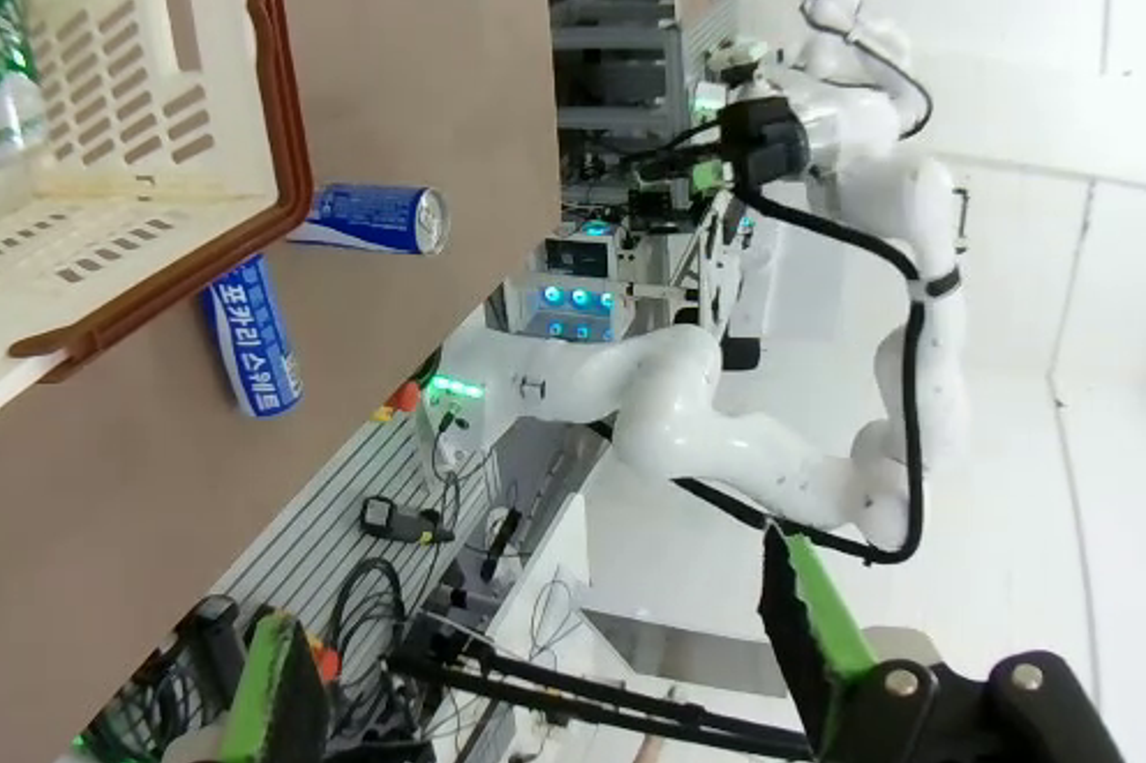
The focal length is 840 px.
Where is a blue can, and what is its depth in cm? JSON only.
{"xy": [363, 218], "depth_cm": 62.2}
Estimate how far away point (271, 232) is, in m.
0.35
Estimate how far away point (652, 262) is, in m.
3.38
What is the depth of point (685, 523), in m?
3.99
